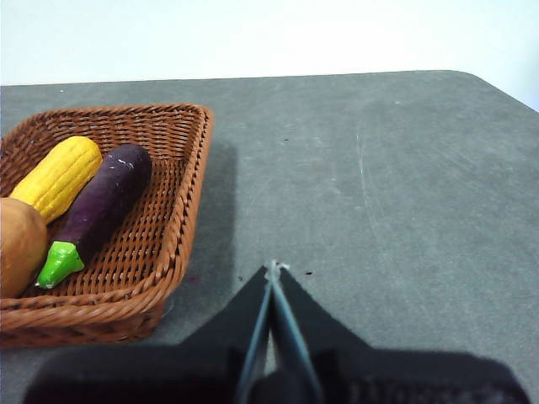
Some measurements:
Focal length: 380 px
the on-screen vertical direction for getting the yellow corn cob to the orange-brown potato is down
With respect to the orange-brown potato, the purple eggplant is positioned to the right in the frame.
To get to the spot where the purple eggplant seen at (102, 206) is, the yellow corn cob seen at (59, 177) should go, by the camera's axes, 4.8 cm to the right, 2.5 cm down and 2.6 cm back.
